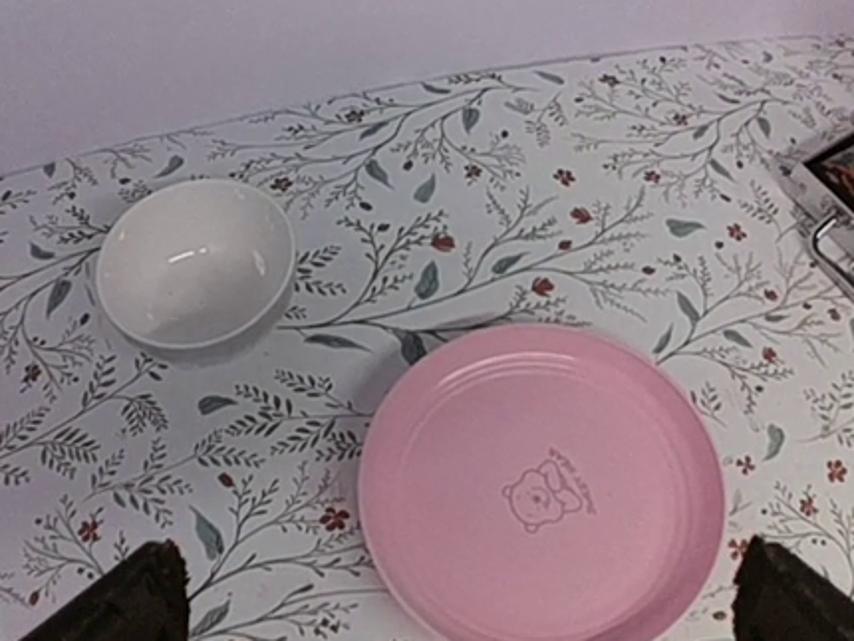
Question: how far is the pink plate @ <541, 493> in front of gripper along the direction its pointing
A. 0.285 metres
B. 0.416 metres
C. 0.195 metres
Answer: C.

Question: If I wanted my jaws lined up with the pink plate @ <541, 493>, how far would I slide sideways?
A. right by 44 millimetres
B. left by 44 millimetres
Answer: A.

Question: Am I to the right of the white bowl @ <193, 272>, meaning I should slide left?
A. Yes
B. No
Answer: A.

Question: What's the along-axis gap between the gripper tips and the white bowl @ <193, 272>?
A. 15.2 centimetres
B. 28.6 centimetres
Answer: B.

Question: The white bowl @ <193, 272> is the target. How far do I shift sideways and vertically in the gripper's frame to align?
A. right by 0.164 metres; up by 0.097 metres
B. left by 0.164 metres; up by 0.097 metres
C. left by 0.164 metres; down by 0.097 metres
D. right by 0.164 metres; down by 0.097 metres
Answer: C.

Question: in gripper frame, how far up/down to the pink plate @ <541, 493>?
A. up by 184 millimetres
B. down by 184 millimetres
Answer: B.

